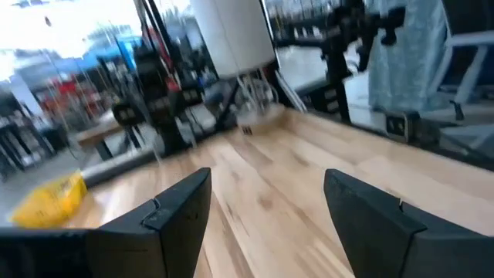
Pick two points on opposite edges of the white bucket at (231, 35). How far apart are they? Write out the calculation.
Actual size ≈ 16.1 cm
Opposite edges: (204, 40), (265, 21)
Size in pixels = √((265 − 204)² + (40 − 21)²) = 64 px
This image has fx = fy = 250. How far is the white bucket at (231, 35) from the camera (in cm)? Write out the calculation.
Depth = focal length × actual size ÷ size in pixels = 250 × 16.1 ÷ 64 = 62.9 cm
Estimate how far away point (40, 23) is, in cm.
268.7
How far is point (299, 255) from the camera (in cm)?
28.3
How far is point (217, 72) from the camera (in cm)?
65.4
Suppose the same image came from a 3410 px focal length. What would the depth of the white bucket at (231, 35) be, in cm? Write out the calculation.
Depth = focal length × actual size ÷ size in pixels = 3410 × 16.1 ÷ 64 = 857.8 cm
